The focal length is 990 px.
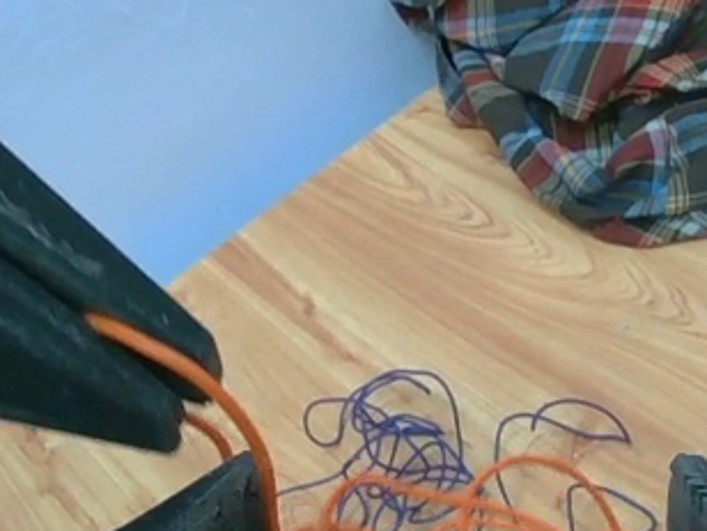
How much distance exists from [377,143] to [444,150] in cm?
5.8

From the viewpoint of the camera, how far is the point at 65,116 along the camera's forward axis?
661 millimetres

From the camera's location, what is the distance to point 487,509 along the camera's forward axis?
462 mm

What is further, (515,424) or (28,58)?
(28,58)

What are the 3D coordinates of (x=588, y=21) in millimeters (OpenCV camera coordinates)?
(153, -156, 634)

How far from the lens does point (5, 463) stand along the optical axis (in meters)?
0.617

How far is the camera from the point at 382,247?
25.18 inches

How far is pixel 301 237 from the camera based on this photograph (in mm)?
678

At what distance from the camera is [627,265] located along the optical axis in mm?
547

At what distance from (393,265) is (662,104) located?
19.5 centimetres

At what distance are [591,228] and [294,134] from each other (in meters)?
0.270

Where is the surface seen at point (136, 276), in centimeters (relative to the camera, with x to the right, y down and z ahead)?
(-2.8, 0.2, 13.6)

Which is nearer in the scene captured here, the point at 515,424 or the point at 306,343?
the point at 515,424

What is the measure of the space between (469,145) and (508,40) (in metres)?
0.076

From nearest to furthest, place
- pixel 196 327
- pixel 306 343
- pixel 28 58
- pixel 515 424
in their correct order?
pixel 196 327
pixel 515 424
pixel 306 343
pixel 28 58

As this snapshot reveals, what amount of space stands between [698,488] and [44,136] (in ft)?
1.972

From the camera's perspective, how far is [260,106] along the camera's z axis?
737mm

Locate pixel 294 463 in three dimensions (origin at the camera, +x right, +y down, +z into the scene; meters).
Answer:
(-0.030, 0.106, 0.533)

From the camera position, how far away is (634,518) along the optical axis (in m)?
0.430

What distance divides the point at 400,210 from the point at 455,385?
16.6cm

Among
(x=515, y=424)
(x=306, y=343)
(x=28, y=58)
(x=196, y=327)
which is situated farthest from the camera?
(x=28, y=58)

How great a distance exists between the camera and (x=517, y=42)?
0.675 metres
